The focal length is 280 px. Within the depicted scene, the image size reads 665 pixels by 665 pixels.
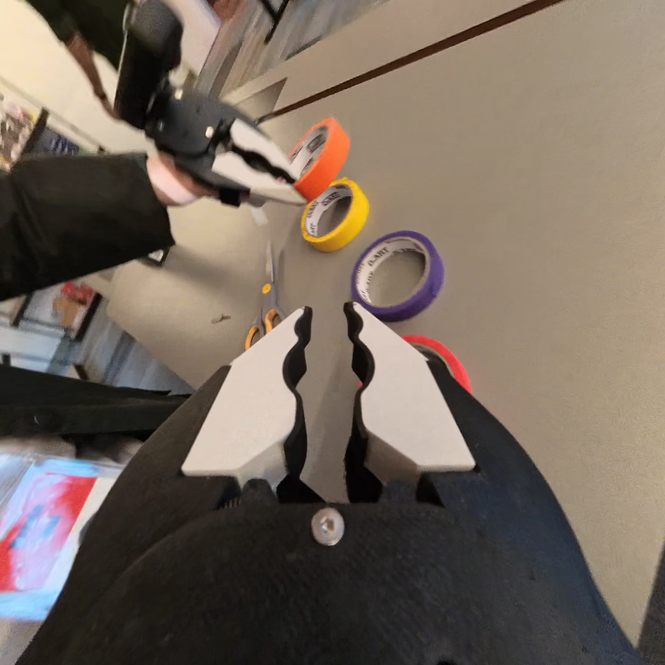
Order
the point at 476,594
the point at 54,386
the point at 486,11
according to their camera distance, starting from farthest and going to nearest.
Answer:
the point at 486,11 > the point at 54,386 > the point at 476,594

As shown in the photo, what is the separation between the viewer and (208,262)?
0.587m

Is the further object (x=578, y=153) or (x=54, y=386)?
(x=54, y=386)

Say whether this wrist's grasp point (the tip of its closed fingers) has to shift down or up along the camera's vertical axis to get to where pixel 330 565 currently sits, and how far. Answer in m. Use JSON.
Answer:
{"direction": "down", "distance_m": 0.051}

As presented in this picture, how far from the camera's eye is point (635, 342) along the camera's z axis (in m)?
0.187

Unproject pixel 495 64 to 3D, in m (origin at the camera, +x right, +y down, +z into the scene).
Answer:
(0.186, -0.306, 0.319)

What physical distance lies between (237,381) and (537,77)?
16.32 inches

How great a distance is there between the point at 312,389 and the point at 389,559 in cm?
28.9

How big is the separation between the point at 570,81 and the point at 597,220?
0.156 m

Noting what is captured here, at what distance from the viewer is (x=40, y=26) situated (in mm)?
3170

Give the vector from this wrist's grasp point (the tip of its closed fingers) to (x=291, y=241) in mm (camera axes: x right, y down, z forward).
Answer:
(-63, -130, 289)

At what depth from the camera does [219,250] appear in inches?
22.57

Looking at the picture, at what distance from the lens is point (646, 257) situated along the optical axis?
19.7 centimetres

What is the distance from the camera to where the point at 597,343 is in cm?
19.8

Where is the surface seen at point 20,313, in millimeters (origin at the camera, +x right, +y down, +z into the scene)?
(-3790, -225, 3395)

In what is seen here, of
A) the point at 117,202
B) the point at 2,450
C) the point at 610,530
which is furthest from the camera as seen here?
the point at 117,202

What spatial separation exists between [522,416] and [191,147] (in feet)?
1.225

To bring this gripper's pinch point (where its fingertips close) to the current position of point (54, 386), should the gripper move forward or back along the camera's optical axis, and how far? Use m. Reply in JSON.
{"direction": "forward", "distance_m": 0.134}

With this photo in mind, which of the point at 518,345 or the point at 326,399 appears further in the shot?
the point at 326,399

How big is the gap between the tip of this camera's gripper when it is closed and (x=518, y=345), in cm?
17.0

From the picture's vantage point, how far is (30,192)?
0.981ft

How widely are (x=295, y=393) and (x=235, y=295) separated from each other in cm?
44.3

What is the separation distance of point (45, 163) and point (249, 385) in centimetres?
41.4

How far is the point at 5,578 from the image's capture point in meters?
0.188

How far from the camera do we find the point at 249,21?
3.630 m

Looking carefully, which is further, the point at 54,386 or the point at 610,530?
the point at 54,386

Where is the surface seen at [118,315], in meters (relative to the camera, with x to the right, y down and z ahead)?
(-0.627, -0.051, 0.816)
